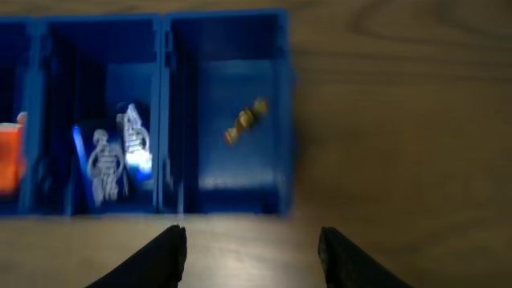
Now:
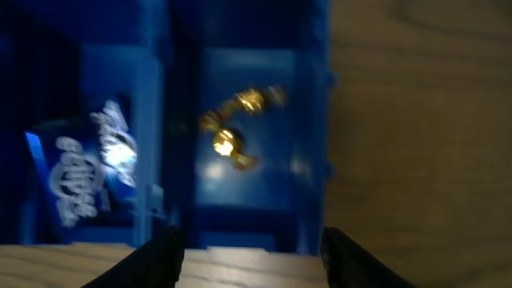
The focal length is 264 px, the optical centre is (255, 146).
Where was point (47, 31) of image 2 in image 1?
[84, 55]
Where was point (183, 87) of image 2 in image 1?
[186, 90]
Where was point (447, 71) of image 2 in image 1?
[395, 70]
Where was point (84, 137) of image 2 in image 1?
[112, 132]
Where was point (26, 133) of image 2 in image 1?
[72, 127]
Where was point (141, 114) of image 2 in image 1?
[156, 106]
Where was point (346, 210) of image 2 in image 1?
[321, 185]
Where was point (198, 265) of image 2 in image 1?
[202, 236]
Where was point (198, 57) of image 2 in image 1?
[196, 69]
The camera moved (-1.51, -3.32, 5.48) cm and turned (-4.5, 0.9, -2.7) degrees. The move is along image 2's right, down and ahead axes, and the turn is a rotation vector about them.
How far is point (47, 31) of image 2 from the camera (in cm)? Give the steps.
Same point in image 1: (84, 55)
Lens distortion: small
Corrected for the turn = (84, 55) rotated by (4.5, -0.9, 2.7) degrees = (78, 21)
Shift in x = 78 − 47 = 31 px
Pixels from centre = 78 − 255 = -177 px
Depth = (focal length × move right − pixels from centre × move ahead) / shift = (264 × (-1.51) − (-177) × 5.48) / 31 = (-398.64 − (-969.96)) / 31 = 571.32 / 31 = 18.4 cm
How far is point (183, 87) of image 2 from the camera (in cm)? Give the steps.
Same point in image 1: (186, 90)
Lens distortion: small
Corrected for the turn = (186, 90) rotated by (4.5, -0.9, 2.7) degrees = (183, 64)
Shift in y = 64 − 87 = -23 px
Pixels from centre = 64 − 146 = -82 px
Depth = (focal length × move down − pixels from centre × move ahead) / shift = (264 × (-3.32) − (-82) × 5.48) / (-23) = (-876.48 − (-449.36)) / (-23) = -427.12 / (-23) = 18.6 cm
